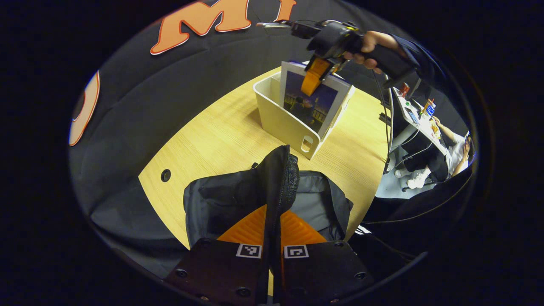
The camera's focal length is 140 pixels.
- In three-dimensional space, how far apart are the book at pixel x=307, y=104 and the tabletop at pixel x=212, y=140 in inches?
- The distance is about 14.2 in.
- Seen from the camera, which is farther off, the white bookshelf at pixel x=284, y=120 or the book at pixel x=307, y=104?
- That would be the white bookshelf.
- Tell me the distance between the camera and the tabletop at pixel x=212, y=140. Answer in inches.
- Roughly 18.5 in.
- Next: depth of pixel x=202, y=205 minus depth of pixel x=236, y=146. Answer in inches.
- Depth difference is -6.2 in.
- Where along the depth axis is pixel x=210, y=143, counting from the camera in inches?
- About 18.3 in.
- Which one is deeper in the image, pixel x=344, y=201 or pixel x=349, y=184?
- Pixel x=349, y=184.
